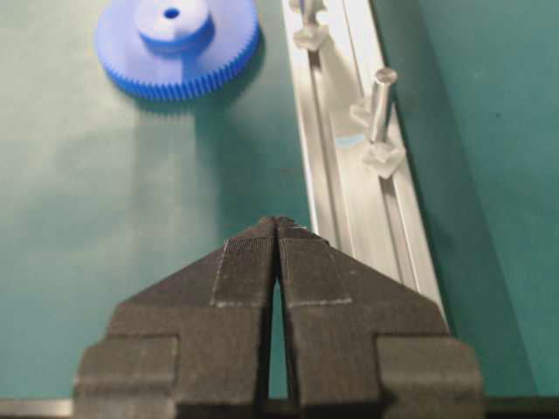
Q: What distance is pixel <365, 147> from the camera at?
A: ~13.5 inches.
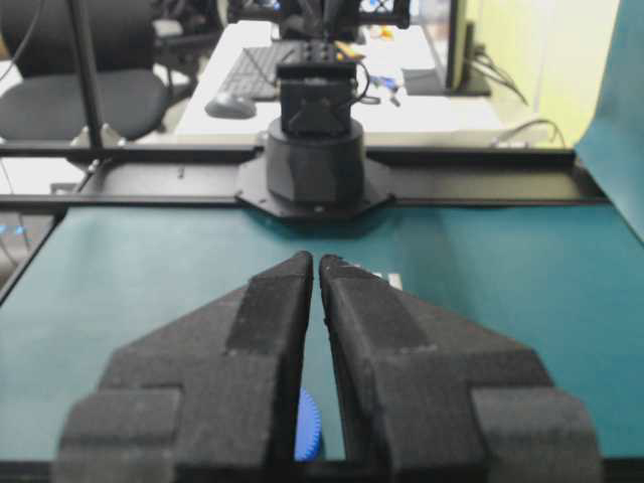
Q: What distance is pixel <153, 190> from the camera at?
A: ~33.4 inches.
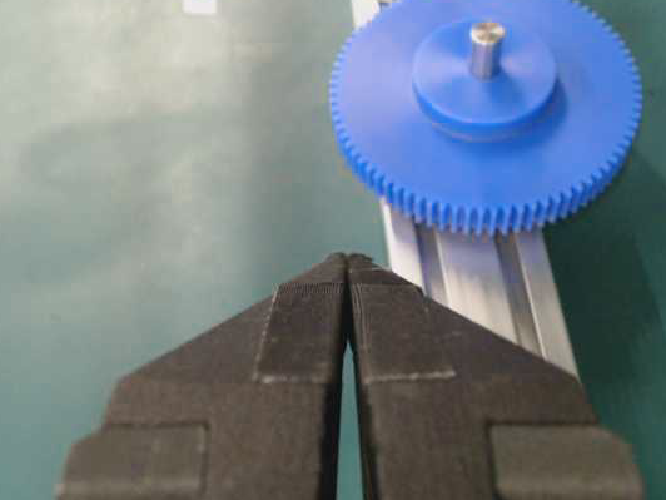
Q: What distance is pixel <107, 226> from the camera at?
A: ~14.4 inches.
